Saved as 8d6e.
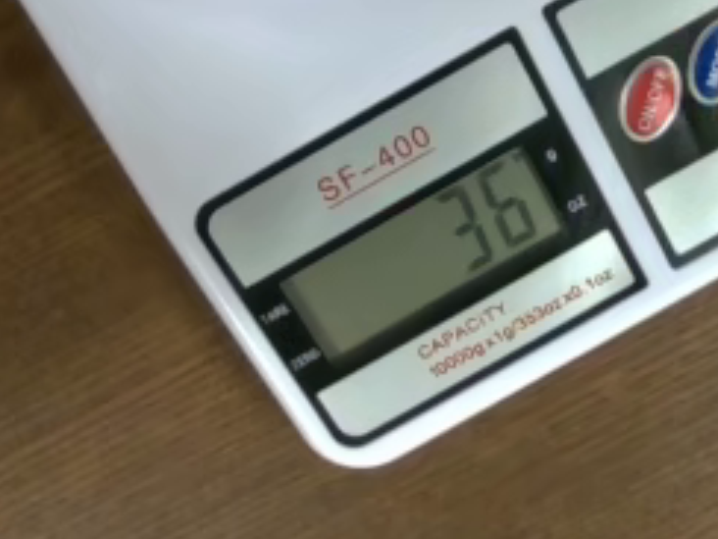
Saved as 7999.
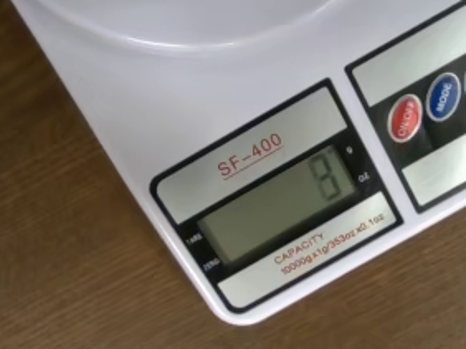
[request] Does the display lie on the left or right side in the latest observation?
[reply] right
